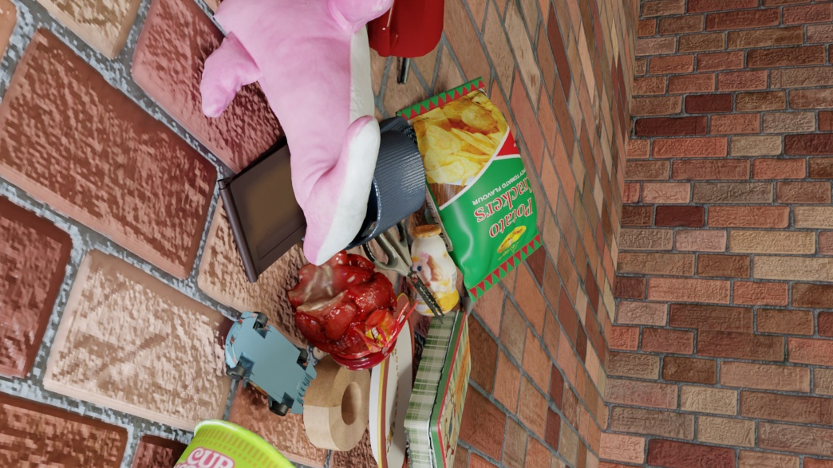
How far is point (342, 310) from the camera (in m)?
0.621
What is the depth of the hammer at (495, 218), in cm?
114.8
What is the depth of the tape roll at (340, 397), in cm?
73.2
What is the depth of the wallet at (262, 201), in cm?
62.5
